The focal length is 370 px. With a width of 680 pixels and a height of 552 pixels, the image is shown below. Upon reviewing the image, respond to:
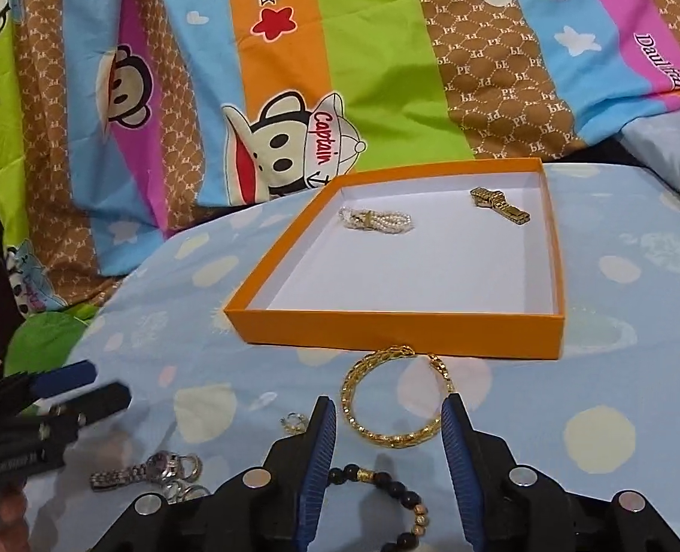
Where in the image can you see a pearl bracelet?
[378, 220]

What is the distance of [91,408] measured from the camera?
162 millimetres

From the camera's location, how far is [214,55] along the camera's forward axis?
0.481m

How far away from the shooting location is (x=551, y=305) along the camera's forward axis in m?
0.190

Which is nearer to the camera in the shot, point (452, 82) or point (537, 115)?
point (537, 115)

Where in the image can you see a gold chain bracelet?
(392, 393)

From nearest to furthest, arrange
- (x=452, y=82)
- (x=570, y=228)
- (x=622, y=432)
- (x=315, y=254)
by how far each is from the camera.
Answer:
(x=622, y=432), (x=570, y=228), (x=315, y=254), (x=452, y=82)

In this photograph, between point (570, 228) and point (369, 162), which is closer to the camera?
point (570, 228)

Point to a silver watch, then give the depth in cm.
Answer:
(147, 471), 19.0 cm

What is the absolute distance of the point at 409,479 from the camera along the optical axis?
0.143m

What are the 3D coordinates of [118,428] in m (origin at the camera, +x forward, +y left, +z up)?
(0.235, 0.178, -0.111)

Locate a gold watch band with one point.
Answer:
[500,205]

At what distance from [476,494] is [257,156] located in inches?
19.87

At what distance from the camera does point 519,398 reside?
0.154 meters

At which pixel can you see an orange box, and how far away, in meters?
[398,331], 0.190 meters

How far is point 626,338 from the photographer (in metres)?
0.152

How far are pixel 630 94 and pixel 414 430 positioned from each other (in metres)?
0.454

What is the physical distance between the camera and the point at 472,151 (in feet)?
1.394

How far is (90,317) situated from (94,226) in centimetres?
16.6

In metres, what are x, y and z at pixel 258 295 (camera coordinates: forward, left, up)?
(0.273, 0.061, -0.013)

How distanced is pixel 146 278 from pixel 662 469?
20.27 inches

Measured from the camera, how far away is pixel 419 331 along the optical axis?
18.5 cm

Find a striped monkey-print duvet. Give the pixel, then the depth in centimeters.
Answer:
(386, 34), 43.1 centimeters
